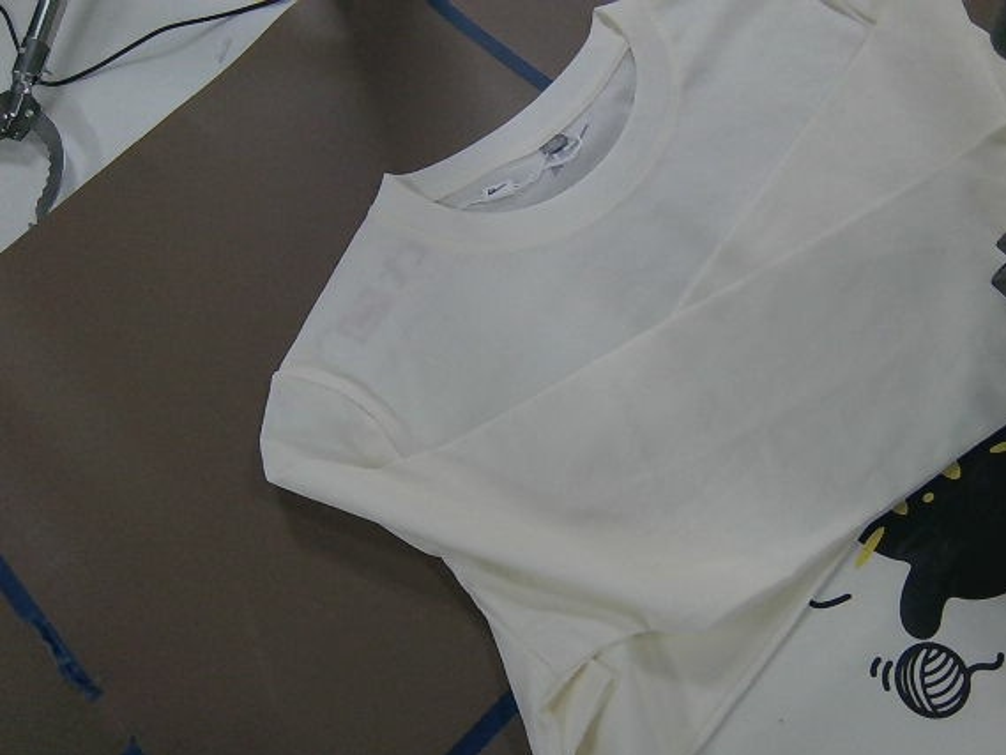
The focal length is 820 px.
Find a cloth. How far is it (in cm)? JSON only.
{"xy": [639, 393], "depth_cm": 41.3}
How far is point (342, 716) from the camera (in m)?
0.38
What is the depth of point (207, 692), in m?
0.39
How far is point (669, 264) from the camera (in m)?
0.44
